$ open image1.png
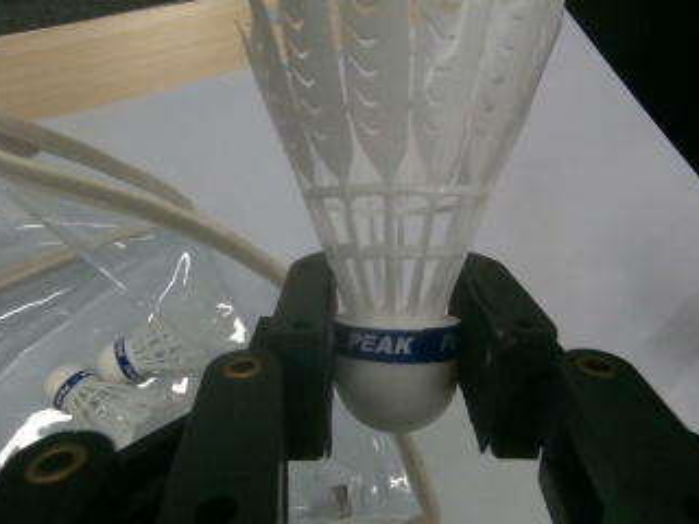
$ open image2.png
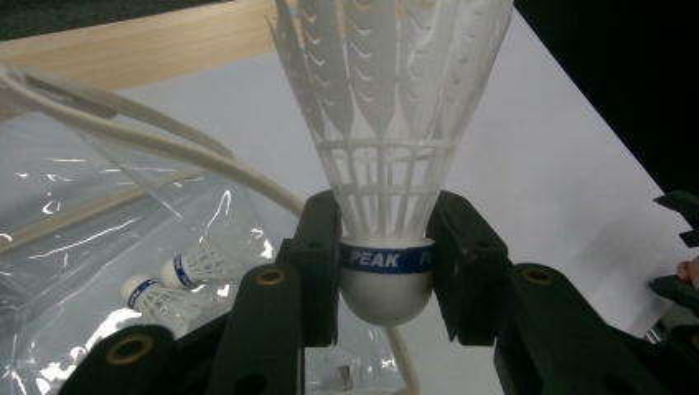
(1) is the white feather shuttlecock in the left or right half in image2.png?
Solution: Left.
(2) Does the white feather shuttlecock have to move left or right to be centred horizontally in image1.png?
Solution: Right.
